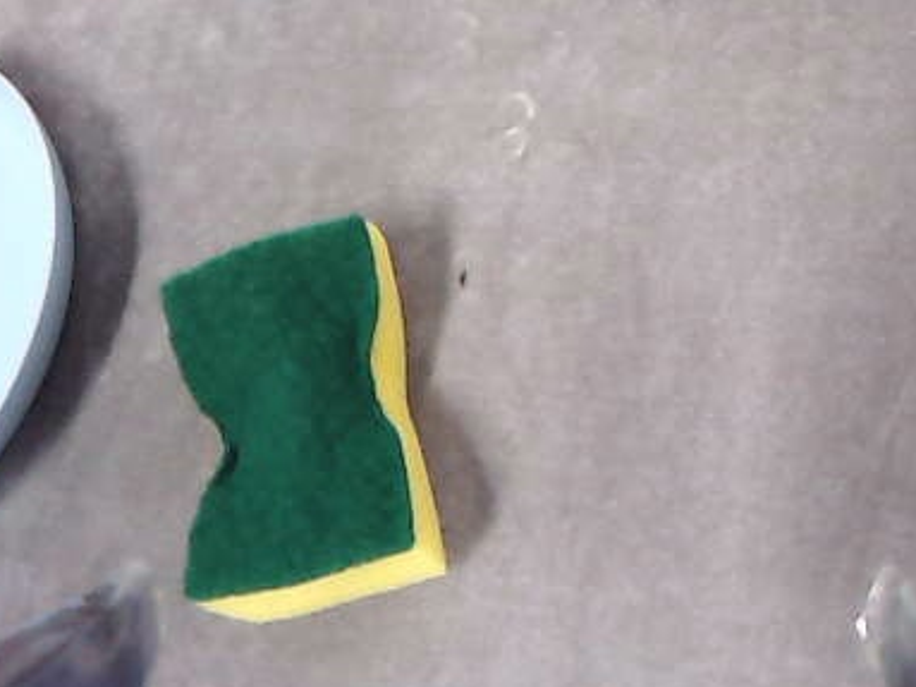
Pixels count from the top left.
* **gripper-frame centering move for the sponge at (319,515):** Left 5.1 cm / down 5.7 cm.
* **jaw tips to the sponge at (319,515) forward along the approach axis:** 13.1 cm.
